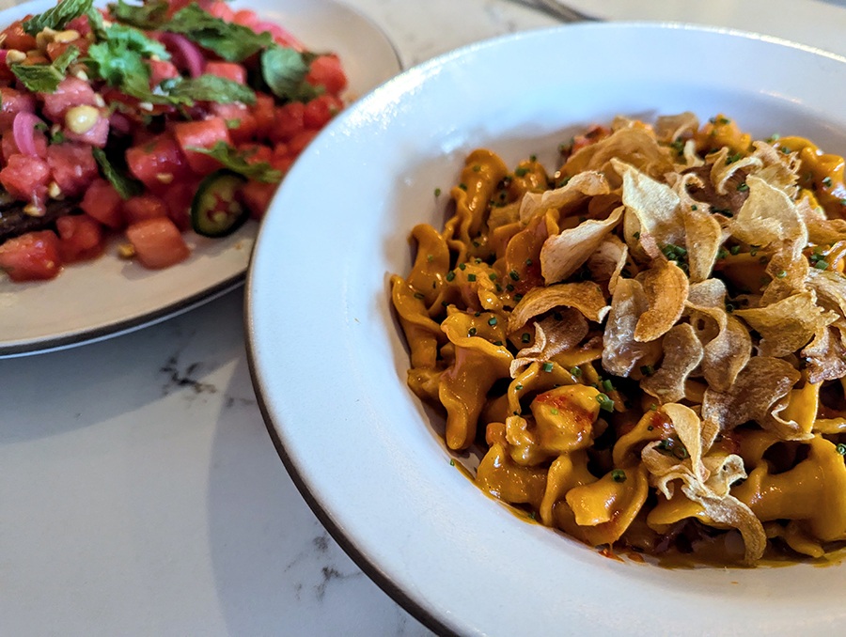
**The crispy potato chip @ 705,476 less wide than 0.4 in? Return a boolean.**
false

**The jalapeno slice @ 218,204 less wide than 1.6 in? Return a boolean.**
true

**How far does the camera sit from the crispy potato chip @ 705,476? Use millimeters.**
244 mm

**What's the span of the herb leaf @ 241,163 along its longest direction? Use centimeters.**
3.8 cm

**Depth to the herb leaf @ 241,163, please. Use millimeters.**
335 mm

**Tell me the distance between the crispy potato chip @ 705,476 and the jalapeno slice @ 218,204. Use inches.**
8.0 in

